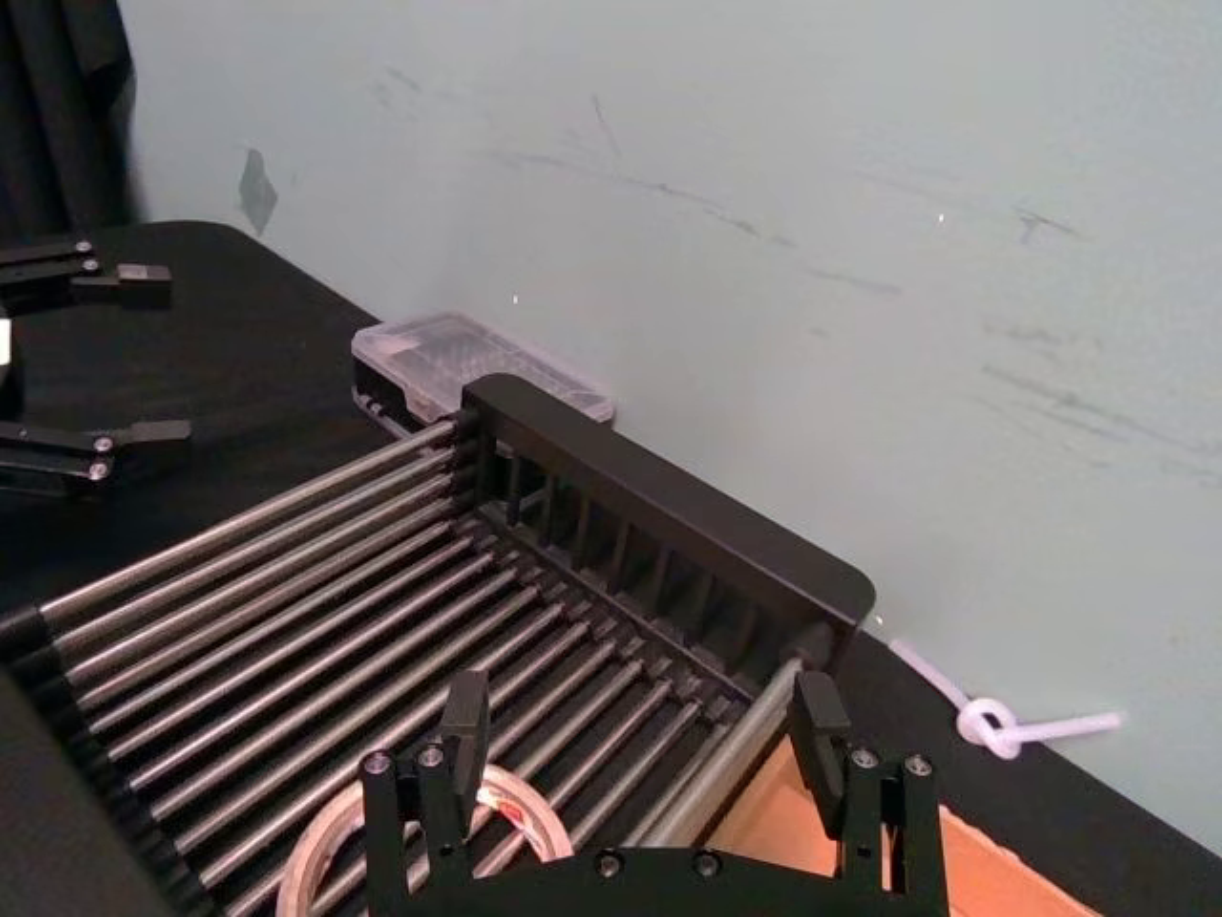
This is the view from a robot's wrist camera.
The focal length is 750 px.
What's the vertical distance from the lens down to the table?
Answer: It's 27.7 centimeters up.
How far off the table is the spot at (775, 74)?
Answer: Its height is 24.1 centimeters.
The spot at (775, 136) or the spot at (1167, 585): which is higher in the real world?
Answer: It's the spot at (775, 136).
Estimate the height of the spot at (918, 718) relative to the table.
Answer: It's 0.0 centimeters up.
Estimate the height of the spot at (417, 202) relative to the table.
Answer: Its height is 10.9 centimeters.
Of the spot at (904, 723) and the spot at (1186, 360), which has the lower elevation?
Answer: It's the spot at (904, 723).
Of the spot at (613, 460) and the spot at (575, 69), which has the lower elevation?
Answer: It's the spot at (613, 460).
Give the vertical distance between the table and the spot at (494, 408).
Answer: It's 8.6 centimeters up.
